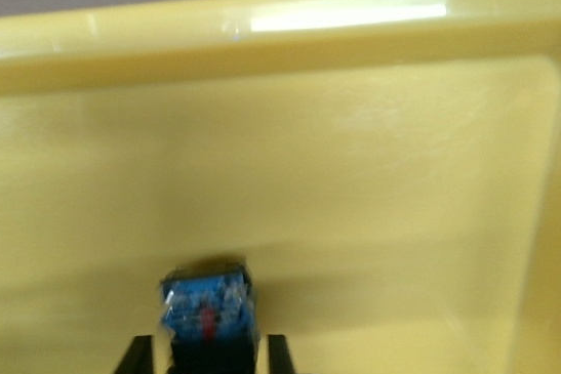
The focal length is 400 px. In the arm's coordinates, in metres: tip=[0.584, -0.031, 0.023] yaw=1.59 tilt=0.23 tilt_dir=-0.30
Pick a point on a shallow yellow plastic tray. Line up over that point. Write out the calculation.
Shallow yellow plastic tray: at (354, 139)
Where the gripper would land: (209, 355)
Gap right in the picture ≈ 0.057 m
Gap up in the picture ≈ 0.085 m
Picture right, in the arm's axes = (cos(yaw), sin(yaw)) = (cos(1.59), sin(1.59)) = (-0.019, 1.000)
Picture up, in the arm's axes = (-sin(yaw), cos(yaw)) = (-1.000, -0.019)
Move = gap right * picture right + gap up * picture up = 0.057 * (-0.019, 1.000) + 0.085 * (-1.000, -0.019) = (-0.086, 0.055) m
Target = tip + move = (0.584, -0.031) + (-0.086, 0.055) = (0.498, 0.024) m
Distance to move = sqrt((-0.086)^2 + 0.055^2) = 0.102 m
Lined up before the move (within 0.02 m)? 0.102 >= 0.02, so no
